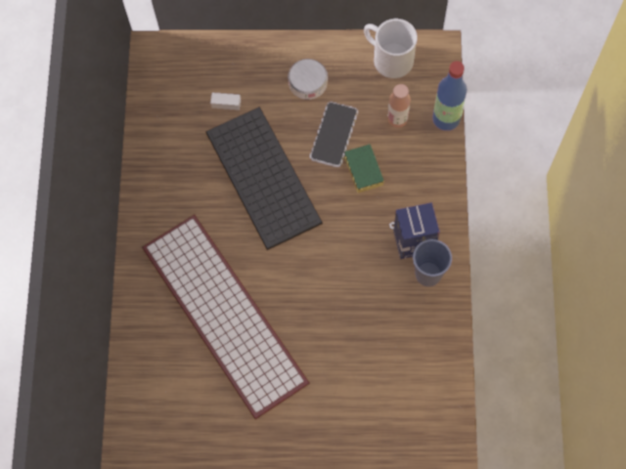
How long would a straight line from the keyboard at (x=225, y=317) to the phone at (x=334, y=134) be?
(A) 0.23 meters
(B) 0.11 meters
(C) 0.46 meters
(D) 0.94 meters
C

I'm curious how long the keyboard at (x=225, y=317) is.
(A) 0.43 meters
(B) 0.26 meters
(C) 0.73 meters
A

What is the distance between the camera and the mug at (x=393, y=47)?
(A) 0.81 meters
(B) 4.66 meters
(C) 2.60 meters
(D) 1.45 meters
C

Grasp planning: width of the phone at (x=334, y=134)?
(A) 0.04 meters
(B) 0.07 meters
B

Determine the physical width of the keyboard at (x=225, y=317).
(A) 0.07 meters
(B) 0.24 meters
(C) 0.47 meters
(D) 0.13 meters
D

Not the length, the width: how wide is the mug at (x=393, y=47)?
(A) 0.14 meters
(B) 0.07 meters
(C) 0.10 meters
C

